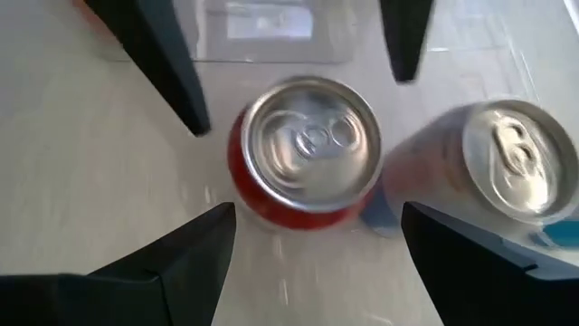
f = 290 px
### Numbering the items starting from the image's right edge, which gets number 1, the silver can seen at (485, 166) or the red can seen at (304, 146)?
the silver can

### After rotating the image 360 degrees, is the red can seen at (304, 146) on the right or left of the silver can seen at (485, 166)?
left

